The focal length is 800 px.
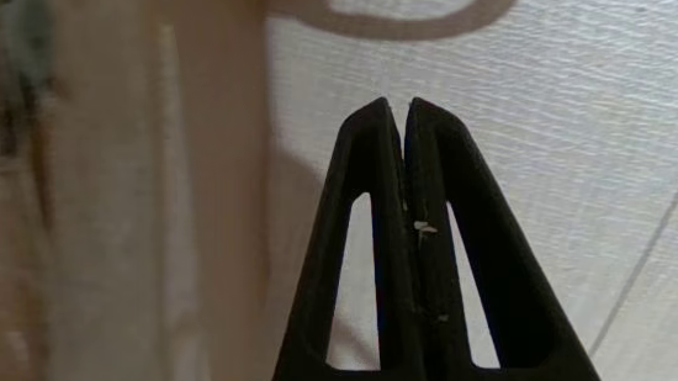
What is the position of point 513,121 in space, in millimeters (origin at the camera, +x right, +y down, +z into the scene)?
(50, -20, 228)

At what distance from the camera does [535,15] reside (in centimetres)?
20.7

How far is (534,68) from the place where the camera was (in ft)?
0.712

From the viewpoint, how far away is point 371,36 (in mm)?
218

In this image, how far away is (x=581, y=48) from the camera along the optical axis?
21.2 centimetres

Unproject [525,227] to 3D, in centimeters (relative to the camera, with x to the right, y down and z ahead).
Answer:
(5.8, 1.1, 24.9)

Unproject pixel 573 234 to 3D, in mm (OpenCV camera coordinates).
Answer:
(73, 14, 249)

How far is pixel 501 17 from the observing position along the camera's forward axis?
8.24 inches

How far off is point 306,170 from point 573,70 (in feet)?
0.277

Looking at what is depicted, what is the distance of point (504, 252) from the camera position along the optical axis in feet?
0.358

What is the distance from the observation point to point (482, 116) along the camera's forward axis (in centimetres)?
22.8

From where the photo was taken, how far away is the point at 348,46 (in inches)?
8.67

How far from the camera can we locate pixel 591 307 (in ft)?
0.871
